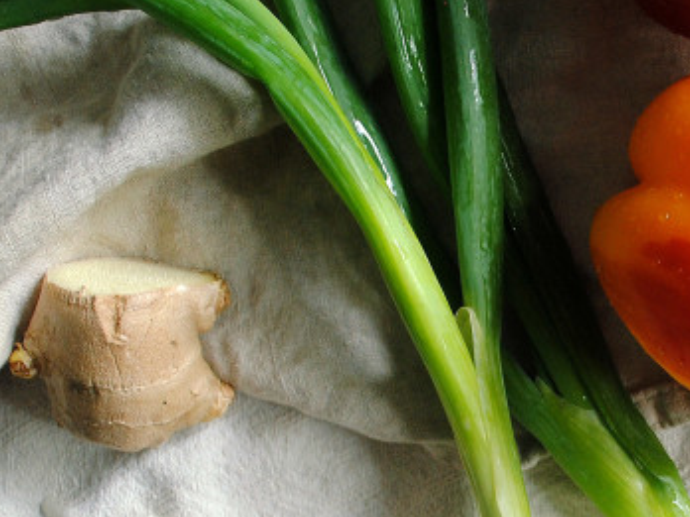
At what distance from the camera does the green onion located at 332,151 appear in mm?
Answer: 332 mm.
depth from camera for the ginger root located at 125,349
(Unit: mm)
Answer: 338 mm.
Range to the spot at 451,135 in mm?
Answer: 336 mm.
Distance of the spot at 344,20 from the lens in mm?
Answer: 359 mm.
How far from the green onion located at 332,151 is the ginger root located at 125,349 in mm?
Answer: 61 mm.
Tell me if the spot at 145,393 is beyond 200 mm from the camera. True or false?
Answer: True.
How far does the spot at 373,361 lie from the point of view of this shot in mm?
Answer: 354 mm.
